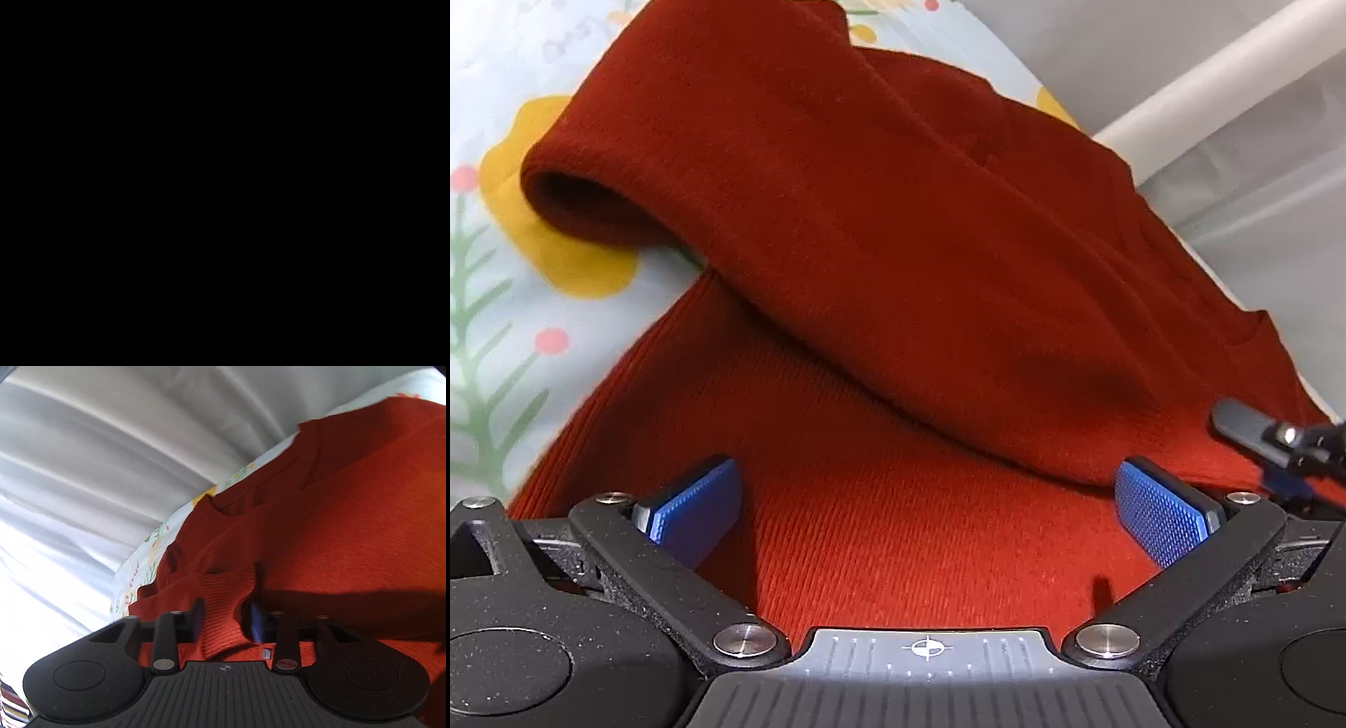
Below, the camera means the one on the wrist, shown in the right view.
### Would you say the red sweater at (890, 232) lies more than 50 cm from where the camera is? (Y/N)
N

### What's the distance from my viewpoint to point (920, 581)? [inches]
6.6

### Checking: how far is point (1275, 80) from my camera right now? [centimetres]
31.0

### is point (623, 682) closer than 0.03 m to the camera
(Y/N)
N

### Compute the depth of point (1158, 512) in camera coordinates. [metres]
0.117

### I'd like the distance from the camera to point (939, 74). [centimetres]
27.5

